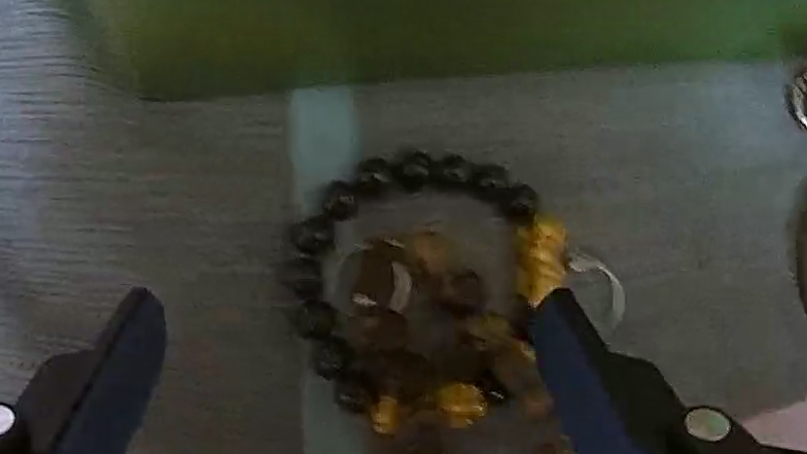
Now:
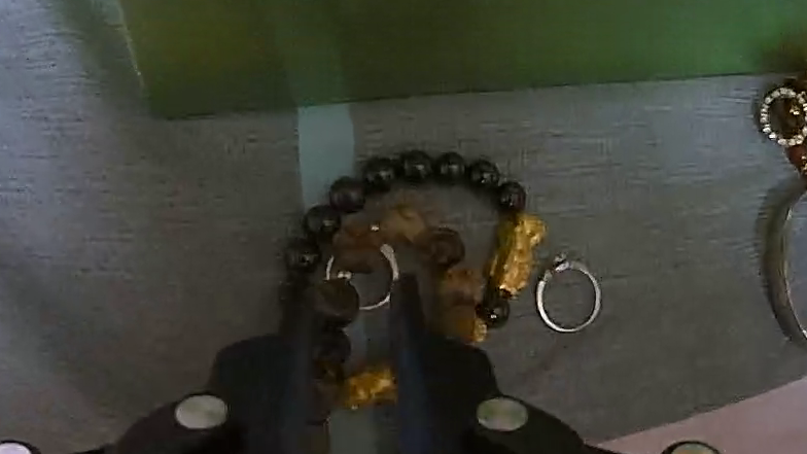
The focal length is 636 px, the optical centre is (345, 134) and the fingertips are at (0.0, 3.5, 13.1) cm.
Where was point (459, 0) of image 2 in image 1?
out of view
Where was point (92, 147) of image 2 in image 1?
[76, 132]
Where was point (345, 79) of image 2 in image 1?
[346, 60]
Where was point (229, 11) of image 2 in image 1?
out of view
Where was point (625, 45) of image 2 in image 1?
[648, 23]
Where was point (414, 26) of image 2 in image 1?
[413, 2]
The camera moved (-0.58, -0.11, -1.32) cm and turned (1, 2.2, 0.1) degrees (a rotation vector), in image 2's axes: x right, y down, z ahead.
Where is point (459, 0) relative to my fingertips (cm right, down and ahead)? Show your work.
In image 1: out of view, so can't triangulate
Depth ≈ 13.5 cm
Right of the camera = (x - centre x) · depth / focal length = (459 - 345) · 13.5 / 636 = 2.4 cm
Down from the camera = (y - centre y) · depth / focal length = (0 - 134) · 13.5 / 636 = -2.8 cm
Offset = (right, down, depth) - fingertips = (2.4, -2.8, 13.5) - (0.0, 3.5, 13.1) = (2.4, -6.3, 0.4) cm
Between the fingers? no
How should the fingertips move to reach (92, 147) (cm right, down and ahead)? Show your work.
In image 1: (76, 132)
Lens distortion: significant, but it mostly cancels in the depth
Without the rotation = (76, 132) rotated by (-1, -2.2, -0.1) degrees = (47, 144)
Disparity in x = 47 - 92 = -45 px
Pixels from centre = 47 - 345 = -298 px
Depth = (focal length · move right - pixels from centre · move ahead) / disparity = (636 · (-0.58) - (-298) · (-1.32)) / (-45) = (-368.88 - 393.36) / (-45) = -762.24 / (-45) = 16.9 cm
Right of the camera ≈ -7.1 cm
Down from the camera ≈ 0.4 cm
Offset = (right, down, depth) - fingertips = (-7.1, 0.4, 16.9) - (0.0, 3.5, 13.1) = (-7.1, -3.1, 3.8) cm
Between the fingers? no
